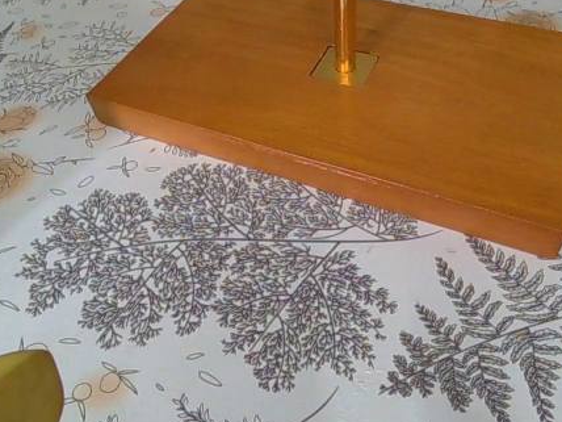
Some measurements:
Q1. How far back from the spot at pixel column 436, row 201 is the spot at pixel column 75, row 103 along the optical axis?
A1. 7.4 centimeters

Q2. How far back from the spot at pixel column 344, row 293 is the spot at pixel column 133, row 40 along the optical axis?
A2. 10.8 centimeters

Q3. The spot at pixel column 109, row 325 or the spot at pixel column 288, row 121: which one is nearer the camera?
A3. the spot at pixel column 109, row 325

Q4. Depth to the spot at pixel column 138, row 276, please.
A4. 19.8 centimeters

